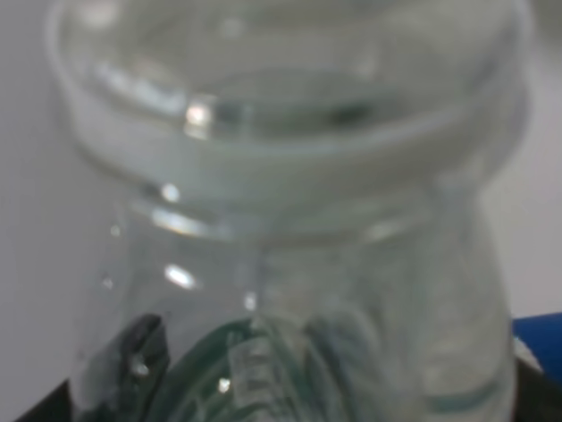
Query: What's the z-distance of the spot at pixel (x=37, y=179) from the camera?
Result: ~11.2 in
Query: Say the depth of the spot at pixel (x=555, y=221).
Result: ~12.2 in
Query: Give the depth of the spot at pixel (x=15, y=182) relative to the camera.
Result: ~11.1 in
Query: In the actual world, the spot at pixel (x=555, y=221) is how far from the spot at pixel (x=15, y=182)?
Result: ~11.5 in
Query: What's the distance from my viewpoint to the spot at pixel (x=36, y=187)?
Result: ~11.2 in
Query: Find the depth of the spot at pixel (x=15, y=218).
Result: ~11.1 in
